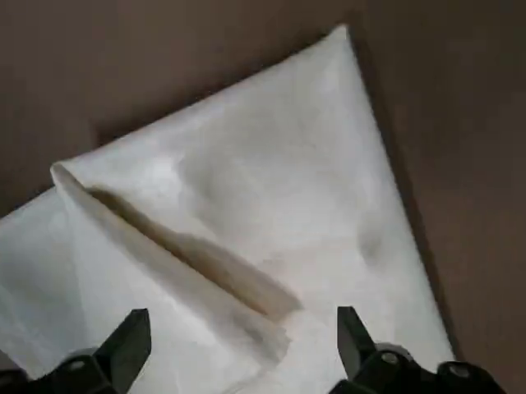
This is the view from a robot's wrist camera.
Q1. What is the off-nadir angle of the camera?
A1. 26°

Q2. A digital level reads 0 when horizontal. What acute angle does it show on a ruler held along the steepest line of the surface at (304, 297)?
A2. 2°

